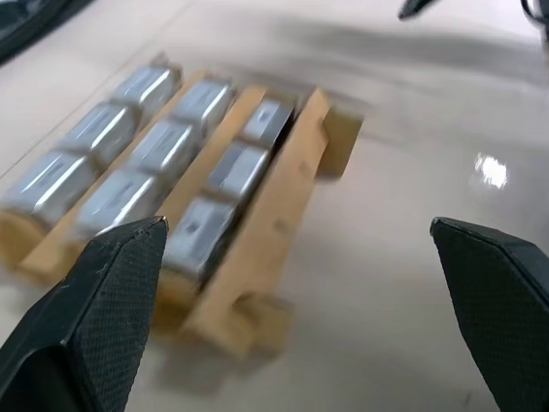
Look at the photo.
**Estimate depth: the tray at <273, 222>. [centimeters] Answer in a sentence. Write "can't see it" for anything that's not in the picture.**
The camera is separated from the tray at <273, 222> by 19.7 cm.

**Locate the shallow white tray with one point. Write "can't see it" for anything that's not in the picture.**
can't see it

